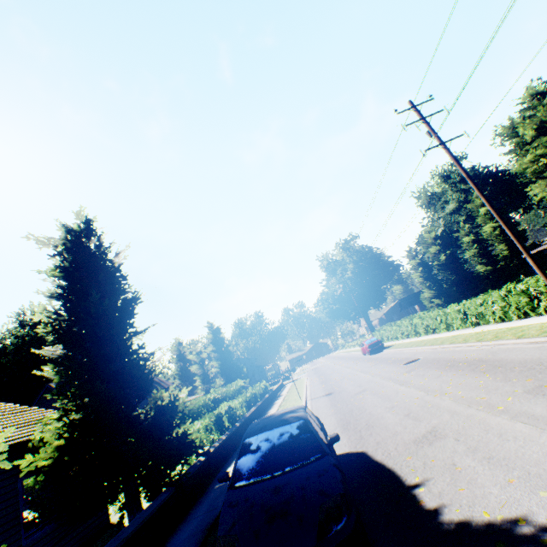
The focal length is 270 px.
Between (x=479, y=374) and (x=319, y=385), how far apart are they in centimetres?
1587

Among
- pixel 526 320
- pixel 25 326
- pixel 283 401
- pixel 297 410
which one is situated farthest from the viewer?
pixel 25 326

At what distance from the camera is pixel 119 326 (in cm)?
959

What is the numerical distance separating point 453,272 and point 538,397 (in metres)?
44.1

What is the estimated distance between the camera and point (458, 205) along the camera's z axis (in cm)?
5200

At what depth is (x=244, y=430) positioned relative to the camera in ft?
48.2

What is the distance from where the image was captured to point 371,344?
2988cm

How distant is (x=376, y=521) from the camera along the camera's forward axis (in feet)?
13.4

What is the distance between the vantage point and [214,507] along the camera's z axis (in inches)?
271

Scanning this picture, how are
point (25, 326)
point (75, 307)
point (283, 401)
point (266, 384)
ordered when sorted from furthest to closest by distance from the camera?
point (25, 326) → point (266, 384) → point (283, 401) → point (75, 307)

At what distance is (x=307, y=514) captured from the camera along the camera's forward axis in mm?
3293

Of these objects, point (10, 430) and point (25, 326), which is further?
point (25, 326)

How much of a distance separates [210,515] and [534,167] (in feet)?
185

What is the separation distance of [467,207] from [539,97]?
16.7 metres

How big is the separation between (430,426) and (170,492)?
678 centimetres

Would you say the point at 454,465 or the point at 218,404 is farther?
the point at 218,404

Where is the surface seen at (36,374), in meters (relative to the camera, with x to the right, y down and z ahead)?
(-36.26, 15.48, 41.81)

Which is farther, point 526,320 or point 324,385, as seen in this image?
point 324,385

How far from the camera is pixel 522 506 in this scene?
3.28m

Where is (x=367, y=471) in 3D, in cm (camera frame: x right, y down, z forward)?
(194, 410, 567)

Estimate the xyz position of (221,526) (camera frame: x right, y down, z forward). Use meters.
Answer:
(-0.68, 3.33, 3.60)

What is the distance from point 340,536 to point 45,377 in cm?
5616

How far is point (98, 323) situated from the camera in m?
8.52
